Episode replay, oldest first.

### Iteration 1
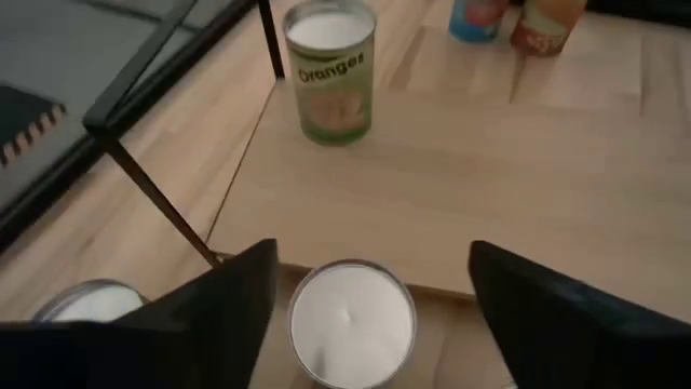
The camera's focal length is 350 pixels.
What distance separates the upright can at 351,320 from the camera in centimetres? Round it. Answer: 19 centimetres

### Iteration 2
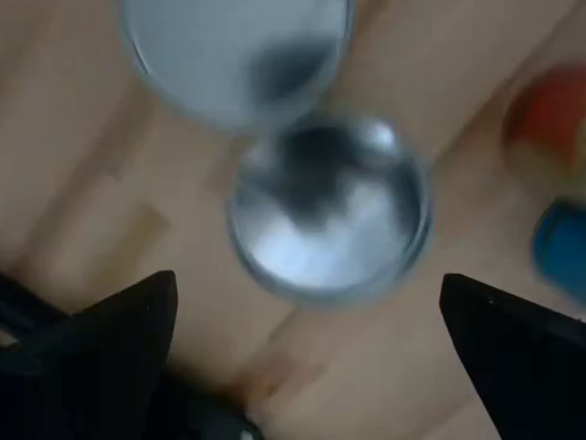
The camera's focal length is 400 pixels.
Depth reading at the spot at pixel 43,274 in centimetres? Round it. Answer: 25 centimetres
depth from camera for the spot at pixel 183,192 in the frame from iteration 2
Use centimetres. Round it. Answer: 23 centimetres
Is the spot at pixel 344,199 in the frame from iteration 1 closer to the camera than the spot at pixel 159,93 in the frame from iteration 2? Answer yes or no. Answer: no

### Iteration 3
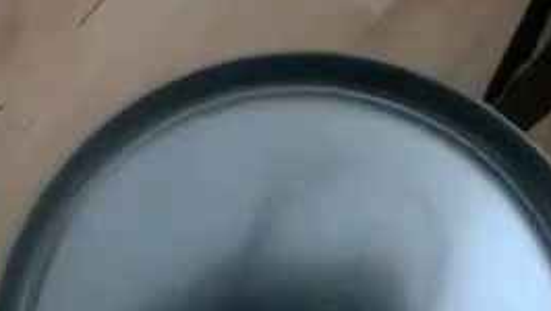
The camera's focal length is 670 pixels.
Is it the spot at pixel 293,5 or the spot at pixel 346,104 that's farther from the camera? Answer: the spot at pixel 293,5

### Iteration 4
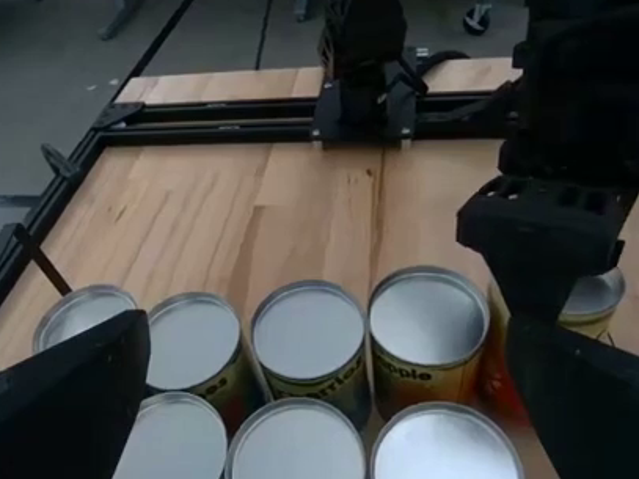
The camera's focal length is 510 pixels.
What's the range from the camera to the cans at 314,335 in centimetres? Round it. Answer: 30 centimetres
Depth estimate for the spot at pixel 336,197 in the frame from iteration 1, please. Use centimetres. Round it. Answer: 29 centimetres

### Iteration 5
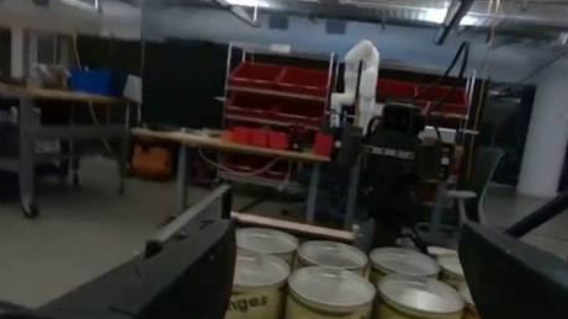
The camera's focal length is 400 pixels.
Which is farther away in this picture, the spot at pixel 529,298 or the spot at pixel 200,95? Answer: the spot at pixel 200,95
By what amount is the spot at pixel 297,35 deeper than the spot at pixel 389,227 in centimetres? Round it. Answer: 464 centimetres
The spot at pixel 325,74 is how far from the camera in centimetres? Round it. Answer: 403 centimetres
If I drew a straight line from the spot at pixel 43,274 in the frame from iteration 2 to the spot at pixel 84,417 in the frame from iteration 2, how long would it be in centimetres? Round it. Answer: 23 centimetres
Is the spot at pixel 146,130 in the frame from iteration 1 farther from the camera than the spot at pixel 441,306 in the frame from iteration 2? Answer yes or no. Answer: yes
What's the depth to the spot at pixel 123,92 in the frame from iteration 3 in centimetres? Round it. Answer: 18 centimetres
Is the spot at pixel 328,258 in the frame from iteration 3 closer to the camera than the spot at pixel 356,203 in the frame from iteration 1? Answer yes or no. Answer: yes
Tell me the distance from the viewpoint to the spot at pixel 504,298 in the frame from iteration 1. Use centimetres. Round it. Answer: 9 centimetres
